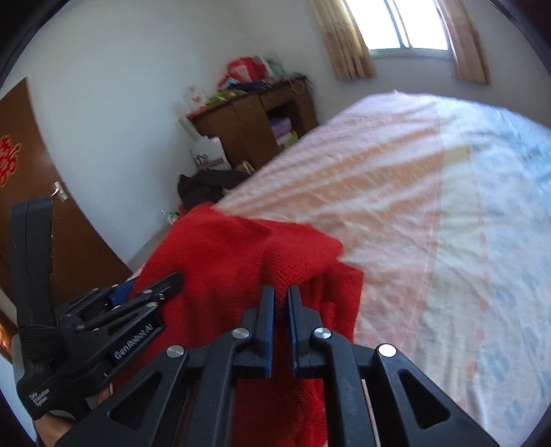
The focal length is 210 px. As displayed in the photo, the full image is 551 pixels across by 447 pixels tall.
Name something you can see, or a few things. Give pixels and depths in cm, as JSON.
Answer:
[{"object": "sweater", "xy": [224, 261], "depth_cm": 18.0}]

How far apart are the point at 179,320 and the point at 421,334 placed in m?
0.19

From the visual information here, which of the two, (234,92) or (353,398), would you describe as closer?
(353,398)

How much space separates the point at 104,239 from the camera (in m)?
1.28

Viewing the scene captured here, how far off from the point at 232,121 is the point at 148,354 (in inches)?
62.46

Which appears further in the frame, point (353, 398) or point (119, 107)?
point (119, 107)

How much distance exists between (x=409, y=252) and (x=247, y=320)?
18.0cm

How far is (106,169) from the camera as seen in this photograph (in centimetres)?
116.8

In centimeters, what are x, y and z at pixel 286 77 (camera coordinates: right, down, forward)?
(8.5, -156.7, 164.7)

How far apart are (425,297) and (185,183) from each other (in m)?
1.79

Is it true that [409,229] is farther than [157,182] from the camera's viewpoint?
No

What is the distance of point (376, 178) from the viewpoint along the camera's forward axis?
0.27 meters

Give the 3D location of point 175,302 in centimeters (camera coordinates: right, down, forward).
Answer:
(-8.5, 5.4, 15.8)

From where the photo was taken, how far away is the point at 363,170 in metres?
0.29

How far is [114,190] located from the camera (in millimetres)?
1268

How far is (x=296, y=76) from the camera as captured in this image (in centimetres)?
168.5

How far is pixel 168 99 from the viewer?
1364 mm

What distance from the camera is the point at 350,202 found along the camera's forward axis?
251 mm
